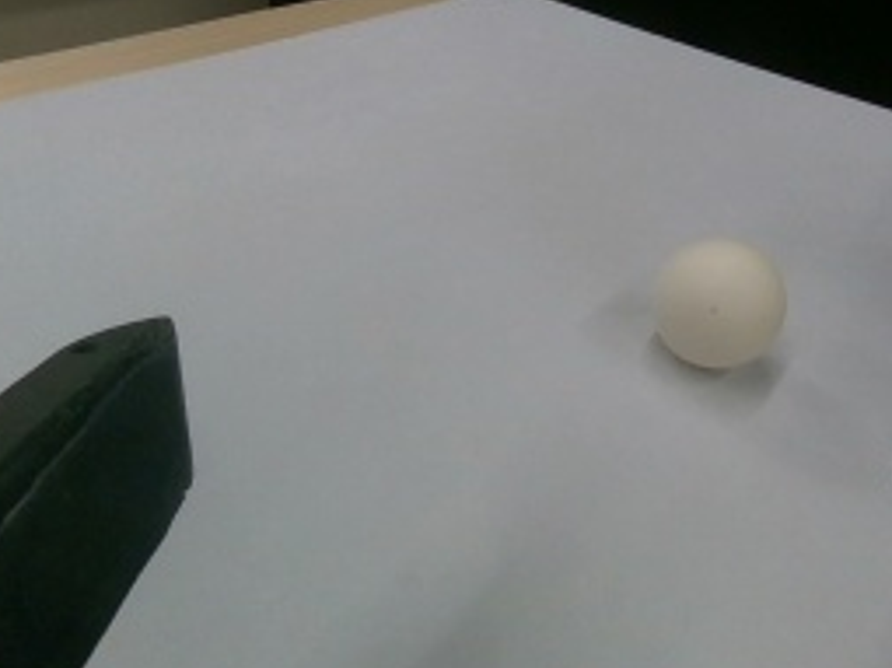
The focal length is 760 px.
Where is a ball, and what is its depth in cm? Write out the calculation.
Position in the image: (718, 299)
Edge pixels: (655, 304), (785, 304)
Apparent span = 785 - 655 = 130 px
Real span ~ 3.7 cm
Depth = focal length * real span / apparent span = 760 * 3.7 / 130 = 21.6 cm
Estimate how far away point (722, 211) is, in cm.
32.8
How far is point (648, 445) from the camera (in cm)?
21.5
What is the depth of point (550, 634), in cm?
16.8
